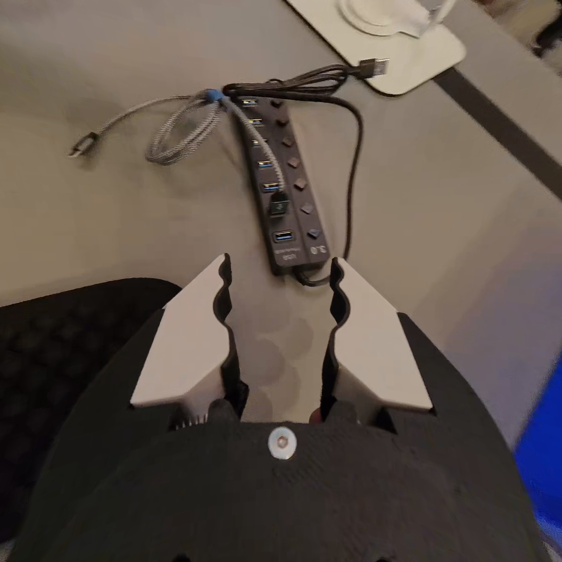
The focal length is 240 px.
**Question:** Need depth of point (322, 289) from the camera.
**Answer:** 197 mm

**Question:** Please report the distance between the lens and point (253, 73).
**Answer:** 250 mm

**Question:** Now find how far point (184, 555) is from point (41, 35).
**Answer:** 396 mm

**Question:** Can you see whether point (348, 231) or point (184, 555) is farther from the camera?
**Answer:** point (348, 231)

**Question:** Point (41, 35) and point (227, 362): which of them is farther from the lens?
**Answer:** point (41, 35)

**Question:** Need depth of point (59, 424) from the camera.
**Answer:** 134 mm

